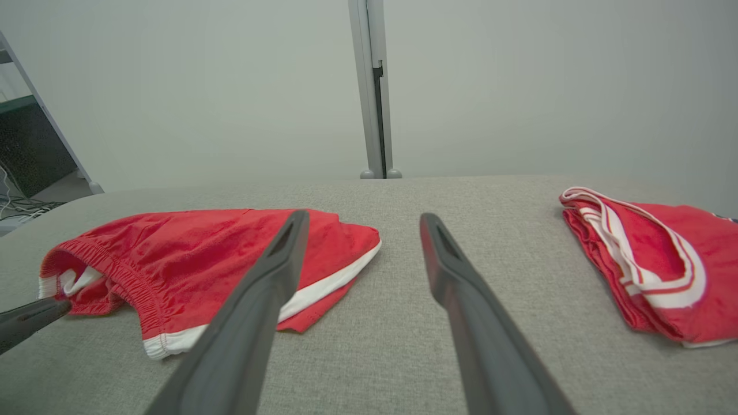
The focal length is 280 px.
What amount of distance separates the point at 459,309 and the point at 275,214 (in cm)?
22.0

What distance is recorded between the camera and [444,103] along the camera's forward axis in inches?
24.93

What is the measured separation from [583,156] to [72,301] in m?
0.891

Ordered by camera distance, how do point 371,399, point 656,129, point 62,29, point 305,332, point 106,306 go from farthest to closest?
point 62,29, point 656,129, point 106,306, point 305,332, point 371,399

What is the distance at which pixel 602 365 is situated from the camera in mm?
176

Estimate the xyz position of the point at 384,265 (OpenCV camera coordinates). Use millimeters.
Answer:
(16, 58, 267)

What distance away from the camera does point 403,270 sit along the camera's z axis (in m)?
0.259

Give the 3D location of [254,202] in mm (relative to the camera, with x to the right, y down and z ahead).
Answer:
(-166, -3, 418)

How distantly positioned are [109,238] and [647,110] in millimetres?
909

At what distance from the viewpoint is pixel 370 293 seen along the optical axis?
0.241 m

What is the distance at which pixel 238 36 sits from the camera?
2.062 feet

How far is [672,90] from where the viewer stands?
1.768 ft

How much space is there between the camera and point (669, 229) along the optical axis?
0.238 metres

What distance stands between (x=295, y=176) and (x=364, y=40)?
0.385 m

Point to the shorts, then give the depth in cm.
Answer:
[202, 260], 23.1 cm

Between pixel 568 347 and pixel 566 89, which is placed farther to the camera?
pixel 566 89

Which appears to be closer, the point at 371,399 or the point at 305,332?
the point at 371,399

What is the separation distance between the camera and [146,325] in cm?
20.9
